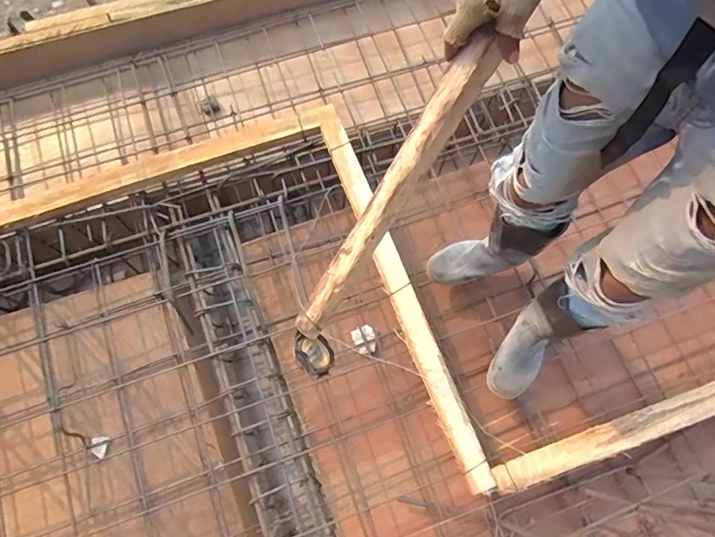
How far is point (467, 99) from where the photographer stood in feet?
2.104

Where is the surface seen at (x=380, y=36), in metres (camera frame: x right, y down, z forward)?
(0.077, -0.756, 1.579)

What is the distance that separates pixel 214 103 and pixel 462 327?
1.001 meters

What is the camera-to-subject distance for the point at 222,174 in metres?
1.375

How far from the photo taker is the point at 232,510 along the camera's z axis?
3.802 feet

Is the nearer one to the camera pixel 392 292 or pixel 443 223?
pixel 392 292

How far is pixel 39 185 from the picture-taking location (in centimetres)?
135.9

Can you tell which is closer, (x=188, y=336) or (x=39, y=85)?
(x=188, y=336)

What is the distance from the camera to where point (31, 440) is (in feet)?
3.948

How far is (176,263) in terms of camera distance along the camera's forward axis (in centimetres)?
151.2

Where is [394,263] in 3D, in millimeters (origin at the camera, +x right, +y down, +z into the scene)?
(92, -12, 1209)

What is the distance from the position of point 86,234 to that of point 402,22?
117.6cm

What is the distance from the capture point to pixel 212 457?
3.856 feet

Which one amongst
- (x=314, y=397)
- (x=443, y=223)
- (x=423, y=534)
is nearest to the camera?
(x=423, y=534)

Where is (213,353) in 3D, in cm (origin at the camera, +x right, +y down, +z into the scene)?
(-36.3, 21.4, 121.9)

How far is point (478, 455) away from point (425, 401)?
0.616 feet

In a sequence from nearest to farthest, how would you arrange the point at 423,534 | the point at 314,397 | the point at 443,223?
the point at 423,534 < the point at 314,397 < the point at 443,223

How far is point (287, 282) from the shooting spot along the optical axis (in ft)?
4.339

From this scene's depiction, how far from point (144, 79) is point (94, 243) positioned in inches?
20.72

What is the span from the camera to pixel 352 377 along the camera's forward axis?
1.280 meters

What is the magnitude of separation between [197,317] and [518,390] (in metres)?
0.814

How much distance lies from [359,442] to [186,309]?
0.567 meters

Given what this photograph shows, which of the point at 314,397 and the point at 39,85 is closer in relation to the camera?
the point at 314,397
